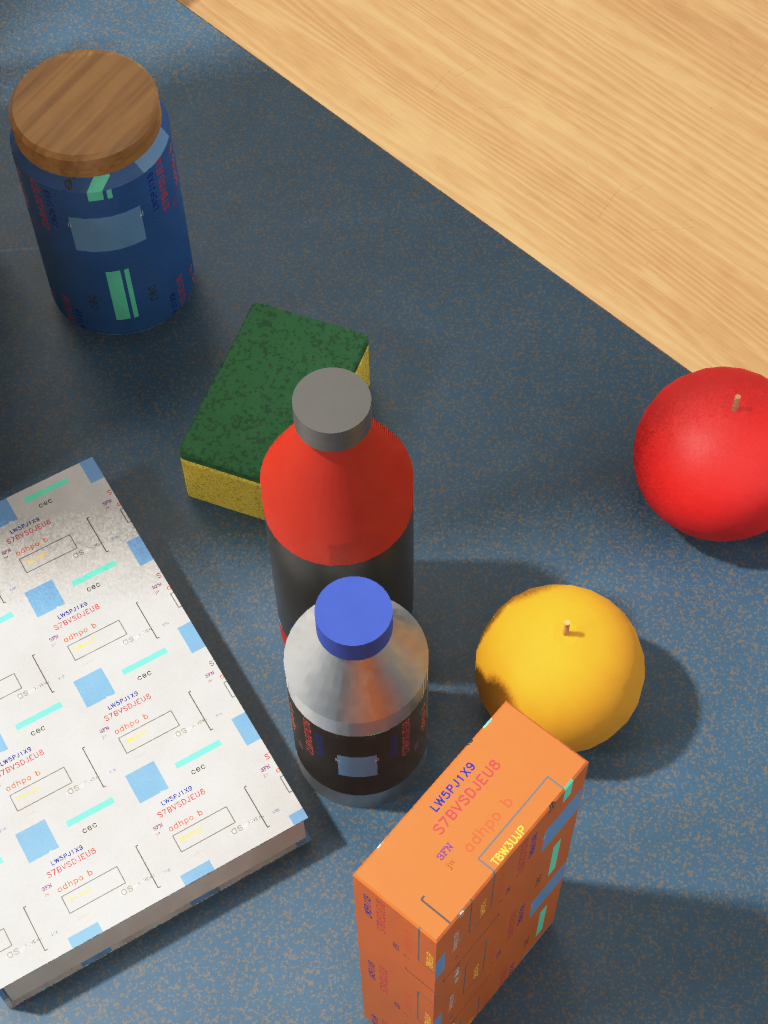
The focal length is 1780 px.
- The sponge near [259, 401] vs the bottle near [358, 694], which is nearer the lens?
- Closer: the bottle
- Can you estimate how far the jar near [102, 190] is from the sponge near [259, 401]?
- Just about 12.1 cm.
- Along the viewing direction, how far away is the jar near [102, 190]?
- Around 81.0 cm.
